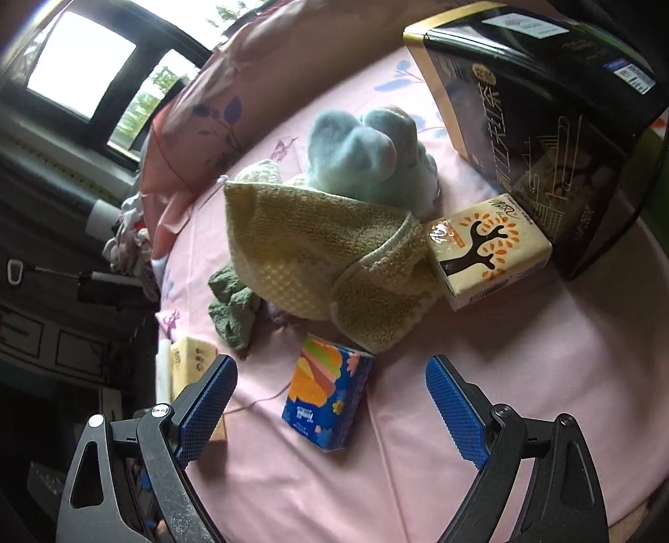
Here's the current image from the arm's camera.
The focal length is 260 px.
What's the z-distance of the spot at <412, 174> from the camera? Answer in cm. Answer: 13.4 centimetres
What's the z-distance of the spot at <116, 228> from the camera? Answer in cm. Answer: 50.0 centimetres
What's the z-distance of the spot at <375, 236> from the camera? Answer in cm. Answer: 14.1 centimetres
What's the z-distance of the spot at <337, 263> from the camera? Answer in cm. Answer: 15.5 centimetres
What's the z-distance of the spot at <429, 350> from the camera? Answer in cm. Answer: 15.1 centimetres
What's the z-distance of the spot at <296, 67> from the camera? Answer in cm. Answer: 32.8 centimetres
